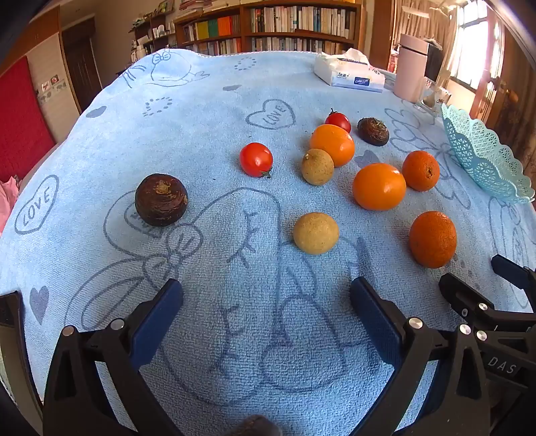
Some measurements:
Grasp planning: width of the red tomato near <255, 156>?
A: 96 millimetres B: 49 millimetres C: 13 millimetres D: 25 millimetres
D
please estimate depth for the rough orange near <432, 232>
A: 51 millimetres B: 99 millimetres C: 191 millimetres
B
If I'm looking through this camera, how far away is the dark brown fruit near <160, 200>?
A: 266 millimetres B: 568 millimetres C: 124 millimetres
C
